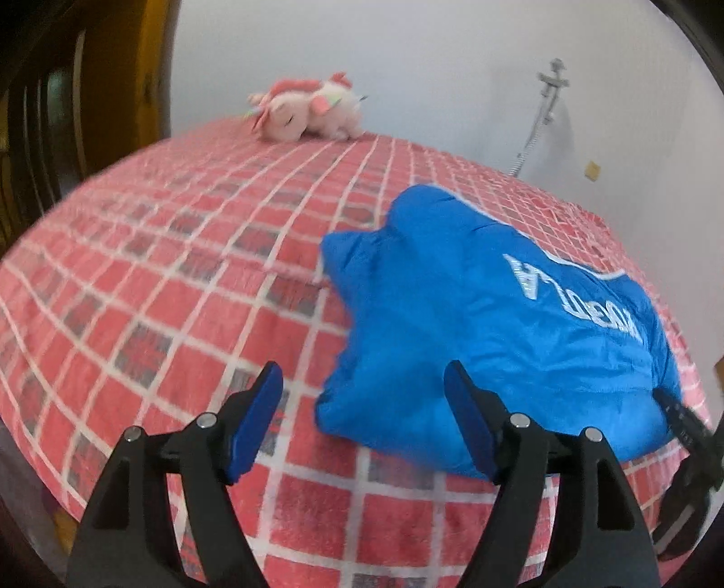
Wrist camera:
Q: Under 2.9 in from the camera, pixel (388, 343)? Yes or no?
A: no
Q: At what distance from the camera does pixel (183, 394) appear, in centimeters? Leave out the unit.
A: 14.1
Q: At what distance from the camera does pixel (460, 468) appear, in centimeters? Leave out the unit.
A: 12.2
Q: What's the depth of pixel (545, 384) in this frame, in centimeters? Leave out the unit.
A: 15.6
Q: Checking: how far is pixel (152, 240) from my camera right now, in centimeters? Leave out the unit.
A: 22.8
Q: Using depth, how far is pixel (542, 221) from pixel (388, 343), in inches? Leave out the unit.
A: 22.5
